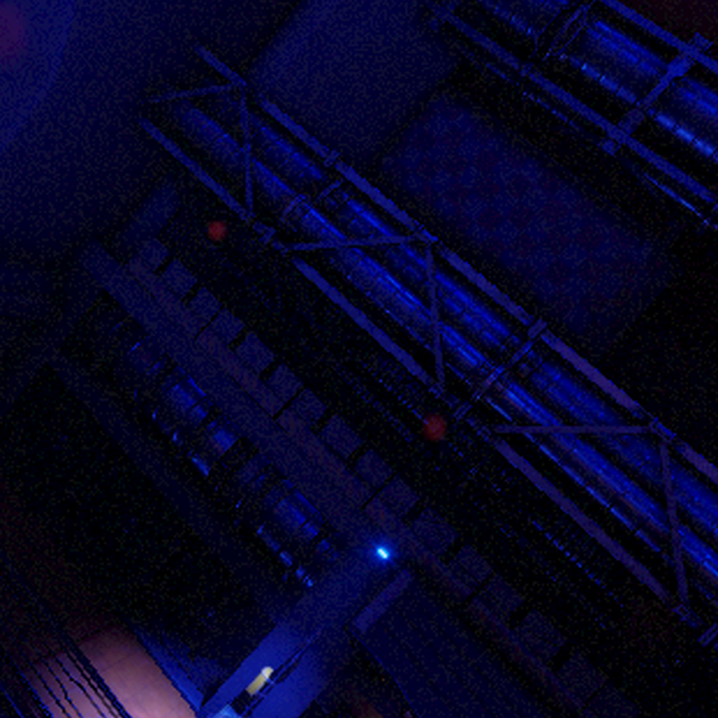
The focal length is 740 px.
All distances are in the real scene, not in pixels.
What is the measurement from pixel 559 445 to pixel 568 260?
6.22 meters

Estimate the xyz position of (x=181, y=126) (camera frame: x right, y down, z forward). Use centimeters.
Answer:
(-374, -490, 1504)

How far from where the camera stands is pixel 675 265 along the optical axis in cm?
1754

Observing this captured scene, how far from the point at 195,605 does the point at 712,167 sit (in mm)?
14679

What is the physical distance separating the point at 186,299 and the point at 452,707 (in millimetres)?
9857

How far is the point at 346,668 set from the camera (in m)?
15.1

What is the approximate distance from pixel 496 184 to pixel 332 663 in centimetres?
1134

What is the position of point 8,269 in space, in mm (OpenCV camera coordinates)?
(-7609, -1948, 15441)

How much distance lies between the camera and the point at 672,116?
1606cm

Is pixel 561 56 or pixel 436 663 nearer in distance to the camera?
pixel 436 663

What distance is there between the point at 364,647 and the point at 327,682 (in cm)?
513

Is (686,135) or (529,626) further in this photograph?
(686,135)

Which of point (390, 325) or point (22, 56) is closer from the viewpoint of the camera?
point (22, 56)

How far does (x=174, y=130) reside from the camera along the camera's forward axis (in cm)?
1667

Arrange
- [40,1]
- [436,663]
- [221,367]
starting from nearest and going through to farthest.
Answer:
[436,663]
[40,1]
[221,367]

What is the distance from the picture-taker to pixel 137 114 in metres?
15.3

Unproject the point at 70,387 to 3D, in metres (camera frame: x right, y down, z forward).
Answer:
(-6.74, 0.64, 16.88)

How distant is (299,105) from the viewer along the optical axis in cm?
1732

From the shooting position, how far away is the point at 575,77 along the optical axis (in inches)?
676

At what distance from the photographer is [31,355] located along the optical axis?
1722 cm

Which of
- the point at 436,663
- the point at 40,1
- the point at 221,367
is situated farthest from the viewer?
the point at 221,367

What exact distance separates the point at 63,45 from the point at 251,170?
4056 millimetres

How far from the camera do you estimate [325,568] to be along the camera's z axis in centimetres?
1541
